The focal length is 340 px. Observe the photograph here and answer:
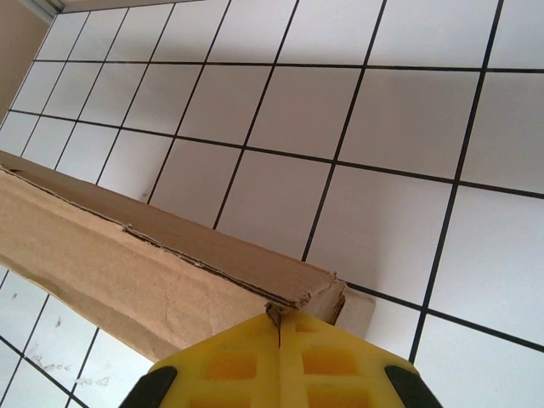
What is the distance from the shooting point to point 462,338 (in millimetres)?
228

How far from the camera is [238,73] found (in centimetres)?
38.4

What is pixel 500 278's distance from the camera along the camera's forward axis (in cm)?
22.9

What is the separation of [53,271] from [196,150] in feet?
0.780

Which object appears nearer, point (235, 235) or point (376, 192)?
point (376, 192)

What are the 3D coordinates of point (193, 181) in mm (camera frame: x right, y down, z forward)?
(-85, -28, 365)

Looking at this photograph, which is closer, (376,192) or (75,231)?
(75,231)

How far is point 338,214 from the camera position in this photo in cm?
28.8

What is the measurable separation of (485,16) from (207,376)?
1.162ft

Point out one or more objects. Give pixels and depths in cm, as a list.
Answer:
- box (127,272): 13.2 cm

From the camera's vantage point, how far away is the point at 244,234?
1.050ft

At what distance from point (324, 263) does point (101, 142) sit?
0.349 m

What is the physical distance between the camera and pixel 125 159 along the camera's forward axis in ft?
1.380

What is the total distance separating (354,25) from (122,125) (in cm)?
31.0

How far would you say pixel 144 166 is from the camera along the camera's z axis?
0.404m

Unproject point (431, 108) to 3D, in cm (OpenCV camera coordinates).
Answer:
(13.5, -8.4, 28.2)

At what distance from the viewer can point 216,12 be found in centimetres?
43.0

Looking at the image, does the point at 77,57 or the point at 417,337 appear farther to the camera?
the point at 77,57
